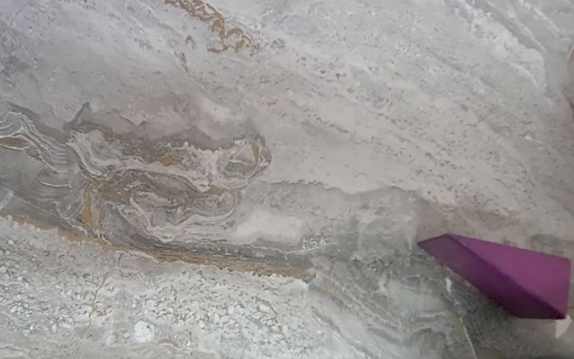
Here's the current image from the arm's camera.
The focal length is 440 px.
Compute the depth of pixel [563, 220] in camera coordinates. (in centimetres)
about 26.1 cm
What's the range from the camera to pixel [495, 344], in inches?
about 9.3 in
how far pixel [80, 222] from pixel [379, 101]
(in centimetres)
about 16.7 cm
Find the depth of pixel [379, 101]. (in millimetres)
about 256 mm
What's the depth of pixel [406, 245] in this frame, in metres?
about 0.240 m
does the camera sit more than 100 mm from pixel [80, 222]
yes
